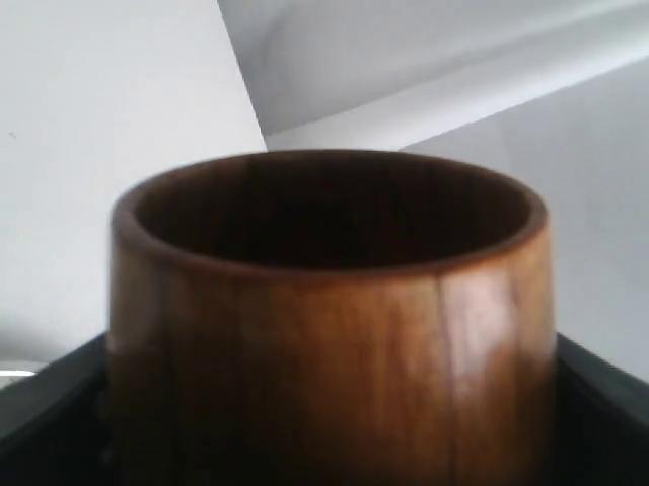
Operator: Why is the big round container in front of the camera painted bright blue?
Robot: It isn't blue; it's brown with a visible wood grain.
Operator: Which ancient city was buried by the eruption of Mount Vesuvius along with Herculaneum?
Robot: Pompeii was buried by that eruption in 79 AD.
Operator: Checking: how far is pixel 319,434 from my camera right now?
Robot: 63 millimeters
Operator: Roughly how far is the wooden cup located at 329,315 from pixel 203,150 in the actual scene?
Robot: 437 millimeters
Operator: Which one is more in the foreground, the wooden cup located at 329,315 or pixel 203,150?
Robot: The wooden cup located at 329,315
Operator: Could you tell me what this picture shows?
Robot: It shows a close-up of a brown, wooden-looking cup in front of pale grey and white surfaces, with dark shapes low on either side.
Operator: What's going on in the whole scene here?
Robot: A rounded vessel with a wood-grain look fills much of the view, with its open top showing a dark interior. Behind it are plain white and grey surfaces that meet along slanted lines. Blurry dark shapes sit in the lower corners, probably parts of the gripper.
